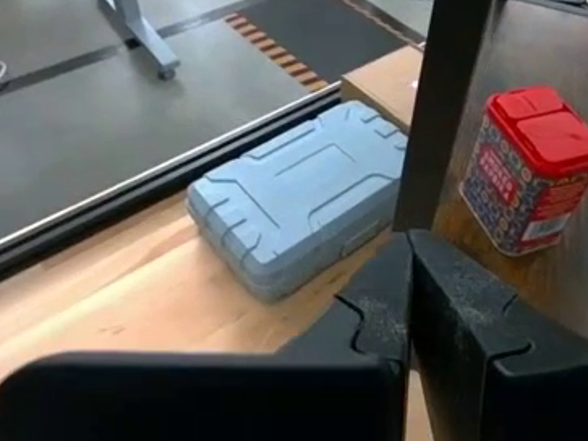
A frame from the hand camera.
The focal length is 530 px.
What's the grasp width for the red-lidded paprika tin at column 538, row 151? Roughly is fine. Answer: ~0.07 metres
how far away is the red-lidded paprika tin at column 538, row 151 from the camera in this shot
Roughly is fine. Answer: ~0.28 metres
